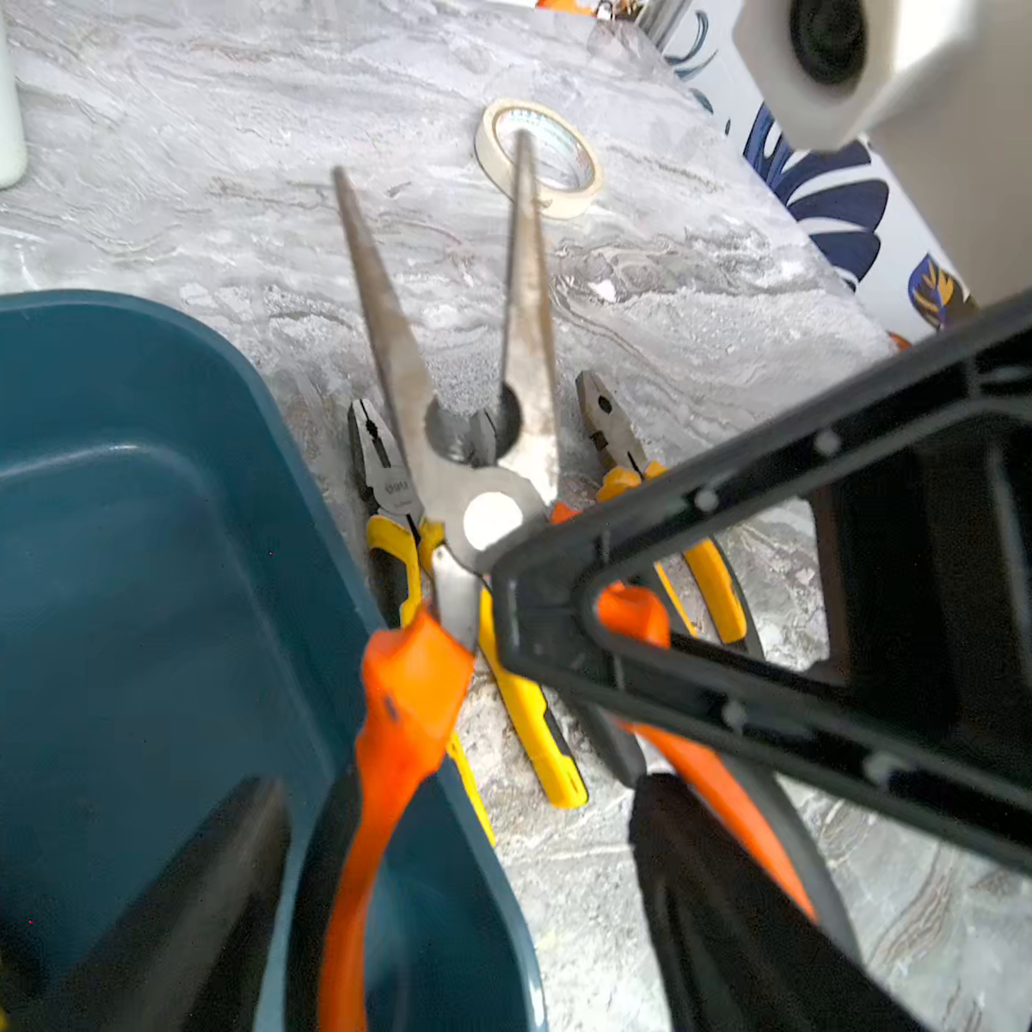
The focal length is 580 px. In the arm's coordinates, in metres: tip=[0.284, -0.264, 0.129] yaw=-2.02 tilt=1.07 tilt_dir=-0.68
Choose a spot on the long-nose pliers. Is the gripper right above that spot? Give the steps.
Long-nose pliers: pixel (482, 517)
Where the gripper would land: (328, 838)
Error right in the picture ≈ -0.003 m
Error up in the picture ≈ 0.042 m
Picture right, in the arm's axes = (cos(yaw), sin(yaw)) = (cos(-2.02), sin(-2.02)) = (-0.434, -0.901)
Picture up, in the arm's axes = (-sin(yaw), cos(yaw)) = (0.901, -0.434)
Move = error right × picture right + error up × picture up = -0.003 × (-0.434, -0.901) + 0.042 × (0.901, -0.434) = (0.039, -0.016) m
Goal = tip + move = (0.284, -0.264) + (0.039, -0.016) = (0.323, -0.280) m
Length of the move = √(0.039² + (-0.016)²) = 0.042 m
Lined up (within 0.02 m)? 0.042 ≥ 0.02, so no
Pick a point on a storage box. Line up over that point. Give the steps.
Storage box: pixel (49, 537)
Where the gripper would land: (328, 838)
Error right in the picture ≈ -0.102 m
Error up in the picture ≈ 0.081 m
Picture right, in the arm's axes = (cos(yaw), sin(yaw)) = (cos(-2.02), sin(-2.02)) = (-0.434, -0.901)
Picture up, in the arm's axes = (-sin(yaw), cos(yaw)) = (0.901, -0.434)
Move = error right × picture right + error up × picture up = -0.102 × (-0.434, -0.901) + 0.081 × (0.901, -0.434) = (0.117, 0.057) m
Goal = tip + move = (0.284, -0.264) + (0.117, 0.057) = (0.401, -0.207) m
Length of the move = √(0.117² + 0.057²) = 0.130 m
Lined up to begin with (within 0.02 m)? 0.130 ≥ 0.02, so no
